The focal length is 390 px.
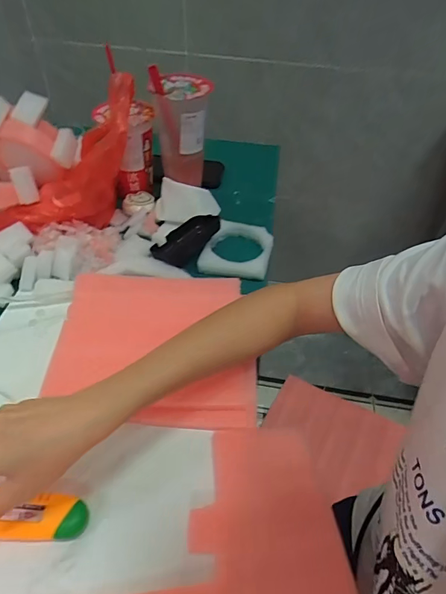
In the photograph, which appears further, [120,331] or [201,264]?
[201,264]

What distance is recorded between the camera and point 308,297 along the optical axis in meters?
0.349

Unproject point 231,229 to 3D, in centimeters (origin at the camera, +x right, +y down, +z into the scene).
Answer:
(1.2, -10.2, 58.7)

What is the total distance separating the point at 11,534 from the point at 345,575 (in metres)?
0.260

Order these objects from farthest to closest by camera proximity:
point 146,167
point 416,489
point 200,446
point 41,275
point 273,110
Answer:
point 273,110 > point 146,167 > point 41,275 > point 200,446 > point 416,489

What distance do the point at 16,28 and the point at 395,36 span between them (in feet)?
3.055

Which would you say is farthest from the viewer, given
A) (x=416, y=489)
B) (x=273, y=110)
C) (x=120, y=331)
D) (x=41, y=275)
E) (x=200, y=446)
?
(x=273, y=110)

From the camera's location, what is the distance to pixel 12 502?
273mm

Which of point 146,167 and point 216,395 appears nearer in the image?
point 216,395

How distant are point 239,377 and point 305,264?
1.000 meters

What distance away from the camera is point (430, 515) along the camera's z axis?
0.253 m

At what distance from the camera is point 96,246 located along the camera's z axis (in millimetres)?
503

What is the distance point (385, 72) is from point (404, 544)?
3.785 ft

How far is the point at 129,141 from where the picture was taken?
0.565 meters

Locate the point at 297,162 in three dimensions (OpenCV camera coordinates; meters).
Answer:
(0.235, -0.423, 1.233)

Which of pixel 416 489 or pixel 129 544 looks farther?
pixel 129 544

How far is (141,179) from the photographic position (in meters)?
0.615

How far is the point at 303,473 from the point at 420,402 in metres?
0.130

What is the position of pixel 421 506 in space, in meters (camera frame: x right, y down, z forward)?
(0.132, 0.139, 0.259)

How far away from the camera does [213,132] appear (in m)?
1.206

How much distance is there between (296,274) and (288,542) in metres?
1.109

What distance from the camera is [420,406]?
289mm

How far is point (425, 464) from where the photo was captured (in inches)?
10.41
